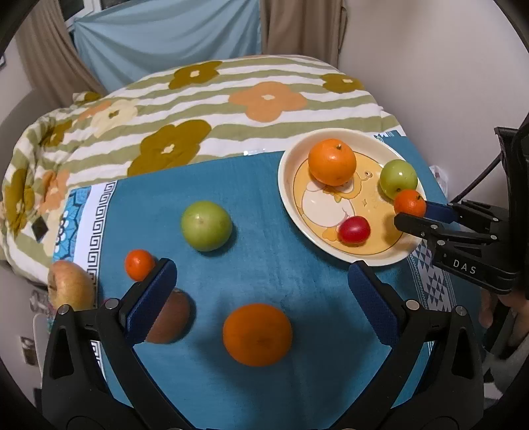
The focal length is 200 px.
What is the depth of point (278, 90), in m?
0.729
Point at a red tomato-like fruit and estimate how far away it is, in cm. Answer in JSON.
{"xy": [355, 230], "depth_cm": 19.1}
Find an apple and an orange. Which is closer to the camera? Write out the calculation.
Apple: at (206, 226), depth: about 18.3 cm
Orange: at (256, 332), depth: about 13.1 cm
Depths: 13.1 < 18.3
Answer: orange
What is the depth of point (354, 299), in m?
0.180
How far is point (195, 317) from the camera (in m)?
0.174
